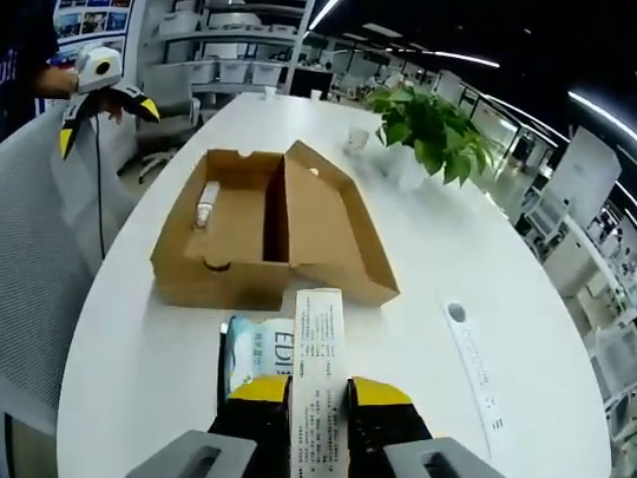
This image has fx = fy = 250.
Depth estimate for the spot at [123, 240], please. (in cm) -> The depth is 33cm.
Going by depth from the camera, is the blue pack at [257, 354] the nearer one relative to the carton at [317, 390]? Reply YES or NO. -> NO
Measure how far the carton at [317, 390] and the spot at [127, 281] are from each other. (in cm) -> They're about 33cm apart.
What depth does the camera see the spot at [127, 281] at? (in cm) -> It's roughly 28cm from the lens.
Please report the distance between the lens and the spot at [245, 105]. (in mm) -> 1087mm from the camera.
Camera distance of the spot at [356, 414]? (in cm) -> Approximately 7cm.
